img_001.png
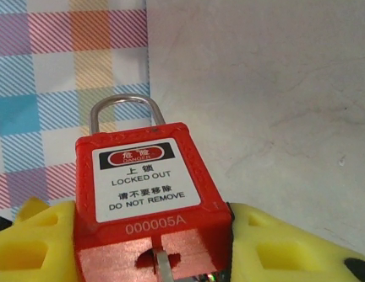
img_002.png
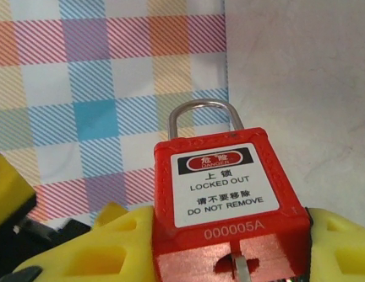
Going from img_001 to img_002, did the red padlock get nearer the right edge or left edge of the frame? Right edge.
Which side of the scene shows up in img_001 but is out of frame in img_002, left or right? Right.
